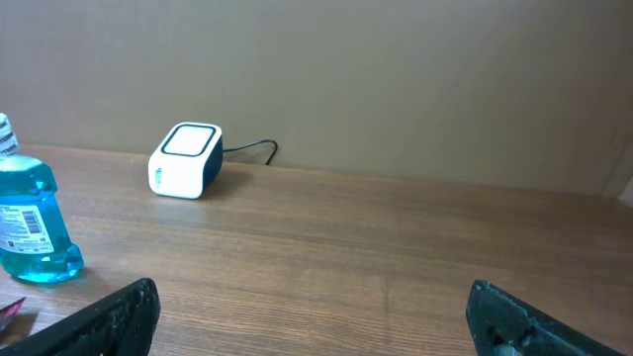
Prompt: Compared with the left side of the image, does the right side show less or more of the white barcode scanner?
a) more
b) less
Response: b

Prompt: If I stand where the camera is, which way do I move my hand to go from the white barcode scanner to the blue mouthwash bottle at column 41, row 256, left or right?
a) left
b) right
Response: a

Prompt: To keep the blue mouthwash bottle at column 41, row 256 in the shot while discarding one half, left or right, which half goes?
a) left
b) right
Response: b

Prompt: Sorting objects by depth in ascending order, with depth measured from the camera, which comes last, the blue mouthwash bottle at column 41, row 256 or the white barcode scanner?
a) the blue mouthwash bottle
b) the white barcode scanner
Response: b

